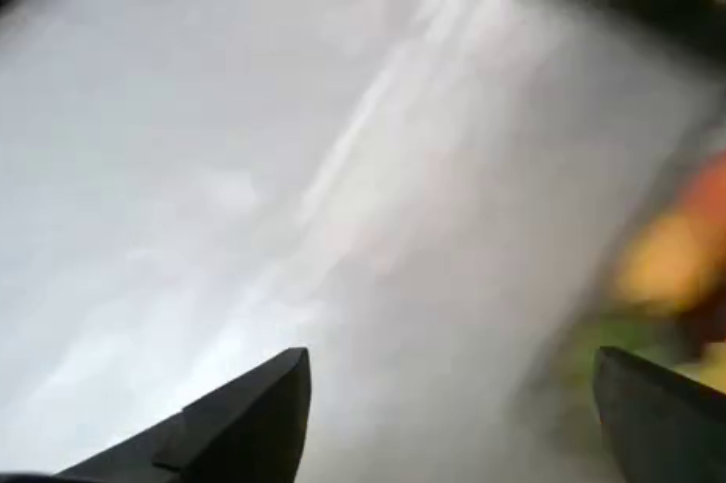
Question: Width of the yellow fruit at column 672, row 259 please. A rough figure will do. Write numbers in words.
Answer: Two inches.

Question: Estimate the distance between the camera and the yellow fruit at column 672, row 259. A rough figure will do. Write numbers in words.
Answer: Eleven inches.

